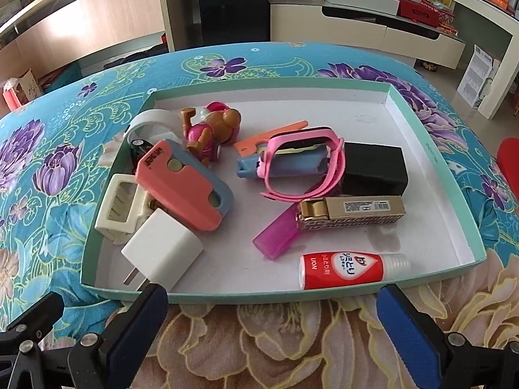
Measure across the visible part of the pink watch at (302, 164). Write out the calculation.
Real size ≈ 6.2 cm
Edge pixels: (257, 173), (344, 157)
Size in the image = √((344 - 257)² + (173 - 157)²) = 88 px
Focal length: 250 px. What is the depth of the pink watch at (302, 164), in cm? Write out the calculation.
Distance = focal length × real size / size in the image = 250 × 6.2 / 88 = 17.6 cm
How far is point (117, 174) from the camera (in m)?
0.18
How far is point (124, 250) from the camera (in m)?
0.15
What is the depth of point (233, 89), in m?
0.26
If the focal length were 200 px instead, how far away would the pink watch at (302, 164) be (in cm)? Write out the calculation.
Distance = focal length × real size / size in the image = 200 × 6.2 / 88 = 14.1 cm
